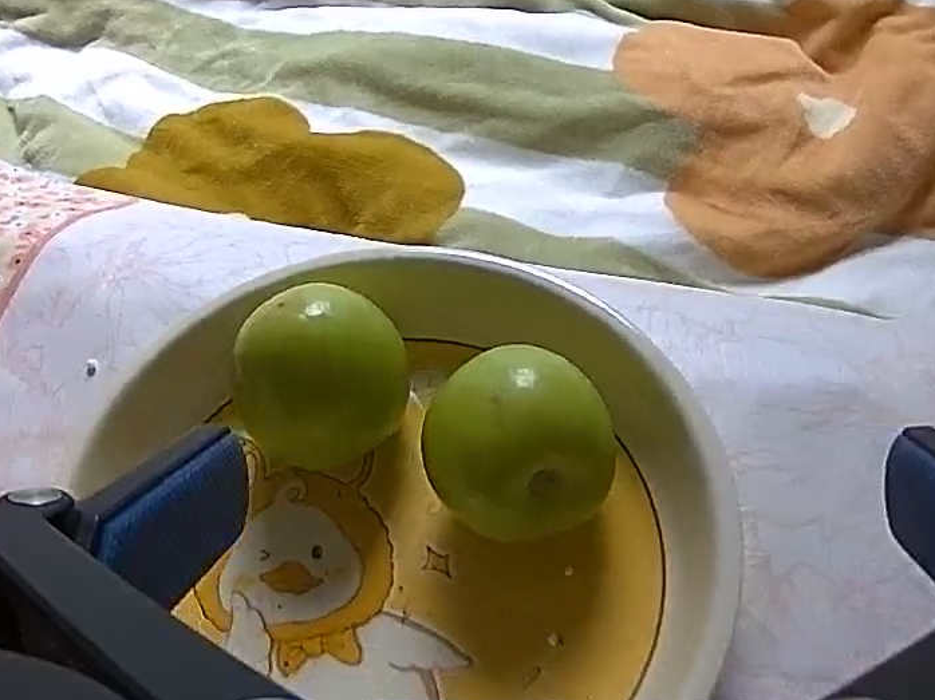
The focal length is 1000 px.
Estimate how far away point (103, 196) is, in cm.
43.9
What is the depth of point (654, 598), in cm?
26.6
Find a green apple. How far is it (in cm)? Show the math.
Position in the image: (517, 430)
Opposite edges: (481, 353), (553, 533)
Size in pixels = √((553 - 481)² + (533 - 353)²) = 194 px
Physical size ≈ 5.3 cm
Depth = focal length · physical size / size in pixels = 1000 · 5.3 / 194 = 27.3 cm
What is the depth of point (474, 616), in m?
0.268
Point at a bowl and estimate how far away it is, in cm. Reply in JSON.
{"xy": [377, 600], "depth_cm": 27.2}
